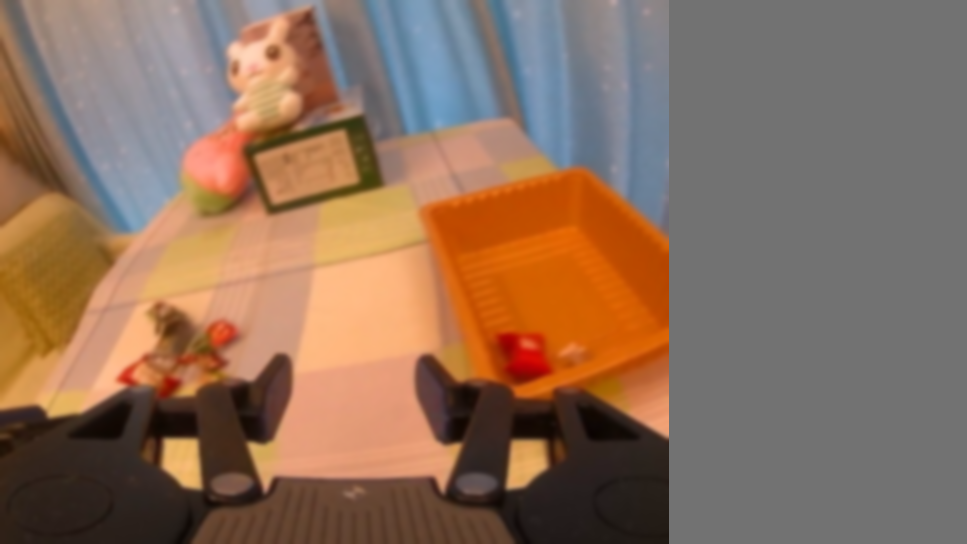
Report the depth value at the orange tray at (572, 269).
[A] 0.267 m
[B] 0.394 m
[B] 0.394 m

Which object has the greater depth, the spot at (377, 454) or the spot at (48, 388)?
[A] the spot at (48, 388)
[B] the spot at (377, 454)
[A] the spot at (48, 388)

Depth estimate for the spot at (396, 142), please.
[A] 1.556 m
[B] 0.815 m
[B] 0.815 m

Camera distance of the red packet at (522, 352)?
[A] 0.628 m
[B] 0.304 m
[B] 0.304 m

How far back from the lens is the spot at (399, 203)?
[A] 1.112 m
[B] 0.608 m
[B] 0.608 m

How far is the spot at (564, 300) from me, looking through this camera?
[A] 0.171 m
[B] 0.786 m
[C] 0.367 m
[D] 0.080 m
[C] 0.367 m

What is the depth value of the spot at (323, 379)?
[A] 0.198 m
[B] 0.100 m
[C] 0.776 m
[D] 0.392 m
[D] 0.392 m

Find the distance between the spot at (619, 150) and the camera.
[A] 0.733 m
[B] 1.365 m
[A] 0.733 m

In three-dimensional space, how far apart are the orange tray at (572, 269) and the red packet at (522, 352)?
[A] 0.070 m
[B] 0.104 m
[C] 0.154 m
[C] 0.154 m

